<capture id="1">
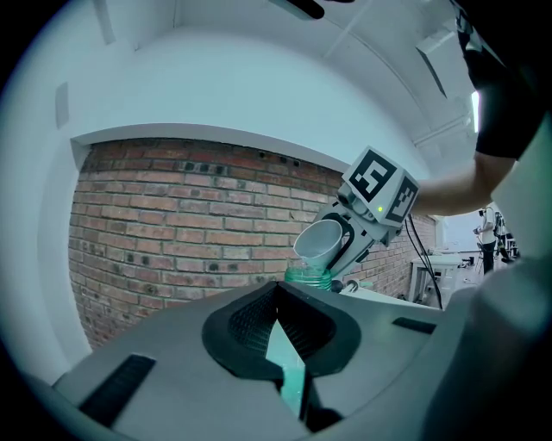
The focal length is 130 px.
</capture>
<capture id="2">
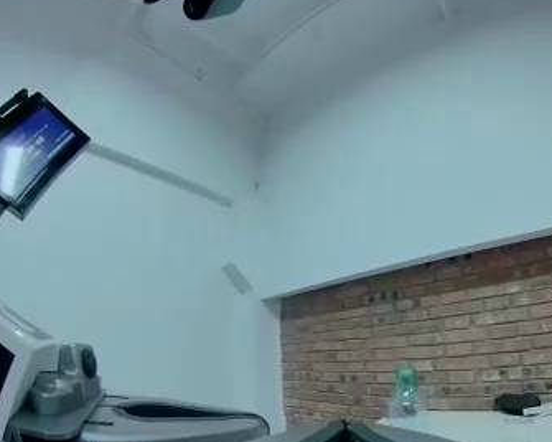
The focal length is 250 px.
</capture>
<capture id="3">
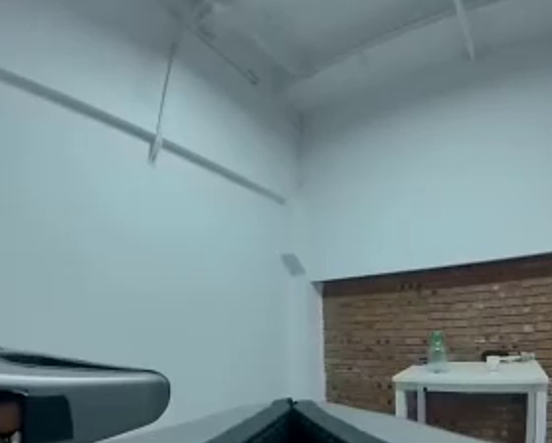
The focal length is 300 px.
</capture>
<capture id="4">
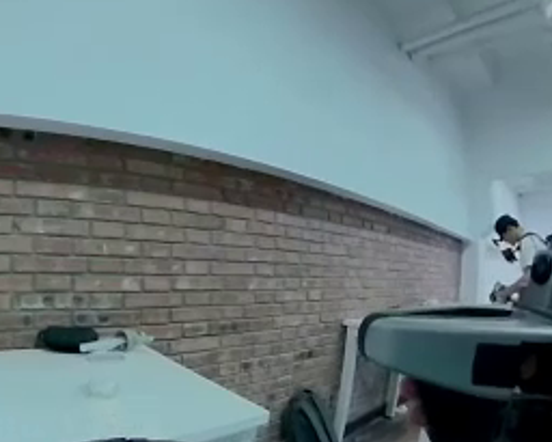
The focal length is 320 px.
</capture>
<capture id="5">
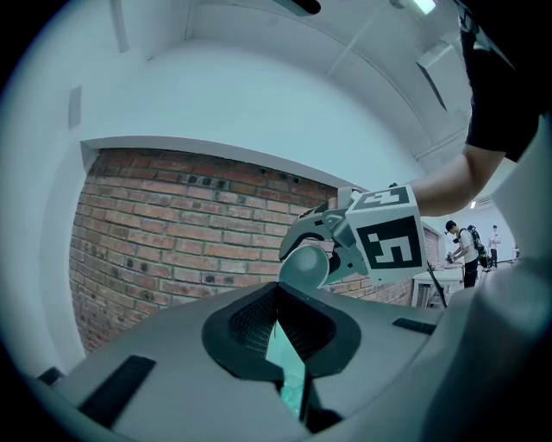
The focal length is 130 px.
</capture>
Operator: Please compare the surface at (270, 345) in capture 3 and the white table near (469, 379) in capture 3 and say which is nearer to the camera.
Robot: From the camera's viewpoint, the closer of the surface at (270, 345) in capture 3 and the white table near (469, 379) in capture 3 is the white table near (469, 379) in capture 3.
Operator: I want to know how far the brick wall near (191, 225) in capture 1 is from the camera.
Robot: The distance between the camera and the brick wall near (191, 225) in capture 1 comes out to 461 mm.
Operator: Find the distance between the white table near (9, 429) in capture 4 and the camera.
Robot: Relative to the camera, the white table near (9, 429) in capture 4 sits at a depth of 309 mm.
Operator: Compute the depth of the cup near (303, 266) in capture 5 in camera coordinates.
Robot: The picture puts the cup near (303, 266) in capture 5 at a depth of 181 mm.
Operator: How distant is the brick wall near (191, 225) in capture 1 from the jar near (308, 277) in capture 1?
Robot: Between the jar near (308, 277) in capture 1 and the brick wall near (191, 225) in capture 1, the distance is 488 mm.
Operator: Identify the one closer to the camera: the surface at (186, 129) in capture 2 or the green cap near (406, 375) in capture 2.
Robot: Of the surface at (186, 129) in capture 2 and the green cap near (406, 375) in capture 2, the shallower in depth is the green cap near (406, 375) in capture 2.
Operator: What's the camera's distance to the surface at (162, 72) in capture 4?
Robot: The distance between the lens and the surface at (162, 72) in capture 4 is 1026 mm.
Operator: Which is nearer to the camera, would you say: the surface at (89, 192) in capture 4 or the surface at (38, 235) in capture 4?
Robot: Between the surface at (89, 192) in capture 4 and the surface at (38, 235) in capture 4, the one closer to the camera is the surface at (38, 235) in capture 4.
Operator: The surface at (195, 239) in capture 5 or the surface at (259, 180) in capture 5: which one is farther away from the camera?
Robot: Comparing how far the surface at (195, 239) in capture 5 and the surface at (259, 180) in capture 5 are from the camera, the farther is the surface at (259, 180) in capture 5.
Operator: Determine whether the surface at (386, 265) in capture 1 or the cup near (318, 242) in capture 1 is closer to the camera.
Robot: Comparing the surface at (386, 265) in capture 1 and the cup near (318, 242) in capture 1, the smaller distance from the camera belongs to the cup near (318, 242) in capture 1.
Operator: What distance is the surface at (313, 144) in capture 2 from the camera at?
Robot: From the lens, the surface at (313, 144) in capture 2 is about 1648 mm away.
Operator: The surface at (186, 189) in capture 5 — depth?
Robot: The surface at (186, 189) in capture 5 has a depth from the camera of 499 mm.
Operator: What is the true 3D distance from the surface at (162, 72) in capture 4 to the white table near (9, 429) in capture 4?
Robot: distance from the surface at (162, 72) in capture 4 to the white table near (9, 429) in capture 4 is roughly 1091 mm
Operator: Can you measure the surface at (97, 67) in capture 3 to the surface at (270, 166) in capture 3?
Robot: Straight-line distance, the surface at (97, 67) in capture 3 to the surface at (270, 166) in capture 3: 1480 mm.
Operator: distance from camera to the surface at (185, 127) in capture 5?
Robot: The surface at (185, 127) in capture 5 has a depth from the camera of 401 mm.
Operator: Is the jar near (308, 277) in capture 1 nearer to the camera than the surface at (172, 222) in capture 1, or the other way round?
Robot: Of the surface at (172, 222) in capture 1 and the jar near (308, 277) in capture 1, the one in front from the camera's view is the jar near (308, 277) in capture 1.
